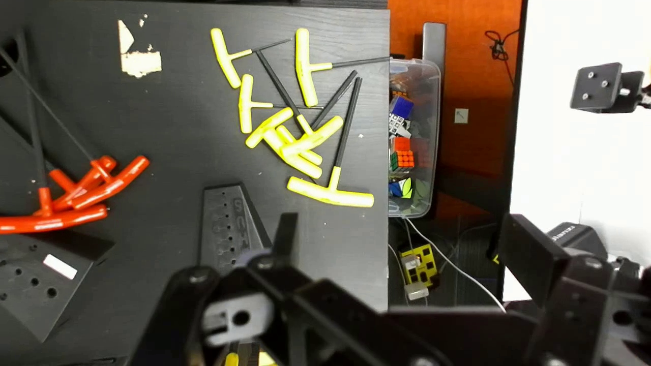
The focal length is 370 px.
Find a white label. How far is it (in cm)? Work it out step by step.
Pixel: (53, 262)
Endpoints: (45, 257), (74, 275)
Size in the image = √((74 − 45)² + (275 − 257)²) = 34 px
Physical size ≈ 4.4 cm
Distance = focal length × physical size ÷ size in the image = 370 × 4.4 ÷ 34 = 47.9 cm
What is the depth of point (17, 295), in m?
0.484
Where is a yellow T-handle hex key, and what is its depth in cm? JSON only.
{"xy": [328, 194], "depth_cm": 55.1}
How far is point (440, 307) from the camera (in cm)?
156.0
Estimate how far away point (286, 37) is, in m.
0.523
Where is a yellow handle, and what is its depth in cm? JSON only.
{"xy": [225, 59], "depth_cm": 50.5}
